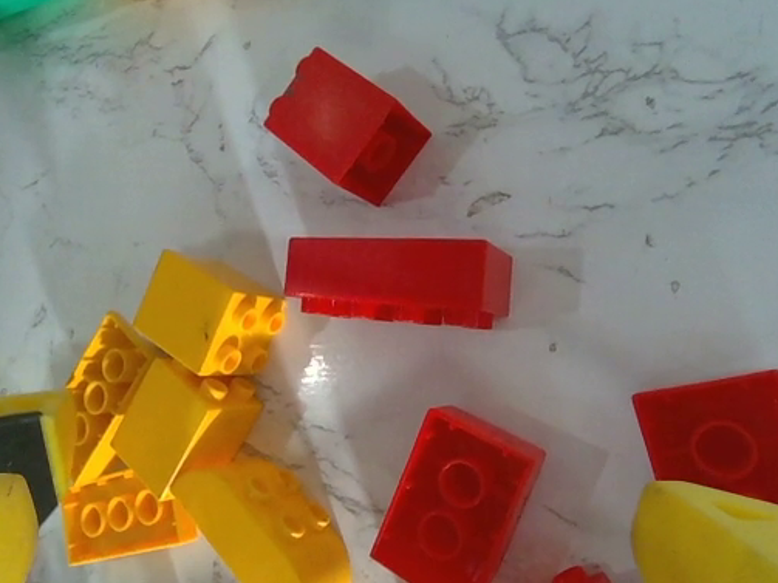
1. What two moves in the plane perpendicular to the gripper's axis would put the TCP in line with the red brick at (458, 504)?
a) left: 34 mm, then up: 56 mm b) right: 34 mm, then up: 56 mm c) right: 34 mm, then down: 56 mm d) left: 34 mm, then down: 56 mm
c
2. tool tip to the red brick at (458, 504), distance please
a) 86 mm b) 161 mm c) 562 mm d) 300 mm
a
